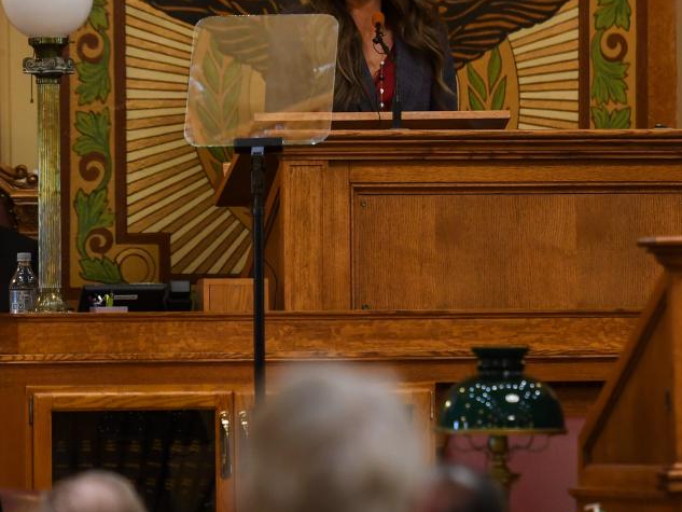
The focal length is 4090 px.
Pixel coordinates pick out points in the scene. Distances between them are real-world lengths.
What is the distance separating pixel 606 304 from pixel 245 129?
1816 millimetres

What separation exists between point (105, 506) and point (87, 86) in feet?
33.1

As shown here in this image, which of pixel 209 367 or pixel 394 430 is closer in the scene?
pixel 394 430

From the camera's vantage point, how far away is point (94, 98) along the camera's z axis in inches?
613

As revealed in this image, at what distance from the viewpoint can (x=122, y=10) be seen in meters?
15.6

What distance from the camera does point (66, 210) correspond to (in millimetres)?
15532

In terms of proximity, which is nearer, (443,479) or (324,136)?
(443,479)

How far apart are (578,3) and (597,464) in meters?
5.96

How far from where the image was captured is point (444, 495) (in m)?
5.27

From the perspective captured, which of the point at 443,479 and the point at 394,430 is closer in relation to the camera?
the point at 394,430

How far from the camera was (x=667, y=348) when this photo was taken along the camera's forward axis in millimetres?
9255

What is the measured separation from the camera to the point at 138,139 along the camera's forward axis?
51.2 ft

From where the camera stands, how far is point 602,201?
11328 millimetres

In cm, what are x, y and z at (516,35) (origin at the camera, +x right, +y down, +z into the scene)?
(68, -86, 1591)

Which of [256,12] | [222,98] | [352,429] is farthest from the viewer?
[256,12]

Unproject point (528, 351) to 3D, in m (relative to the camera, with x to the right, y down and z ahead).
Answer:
(0.48, 0.25, 10.54)

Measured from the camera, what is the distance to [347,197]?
11.2 metres

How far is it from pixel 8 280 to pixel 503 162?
2.69 meters

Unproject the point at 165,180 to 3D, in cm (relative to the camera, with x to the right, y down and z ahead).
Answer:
(-67, -29, 1563)

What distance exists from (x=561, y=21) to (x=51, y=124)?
12.4 ft

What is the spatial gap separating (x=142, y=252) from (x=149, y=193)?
0.77 feet

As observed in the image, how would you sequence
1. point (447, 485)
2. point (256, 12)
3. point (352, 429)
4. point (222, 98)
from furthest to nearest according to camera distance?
point (256, 12), point (222, 98), point (447, 485), point (352, 429)

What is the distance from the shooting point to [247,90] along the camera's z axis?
32.2 ft
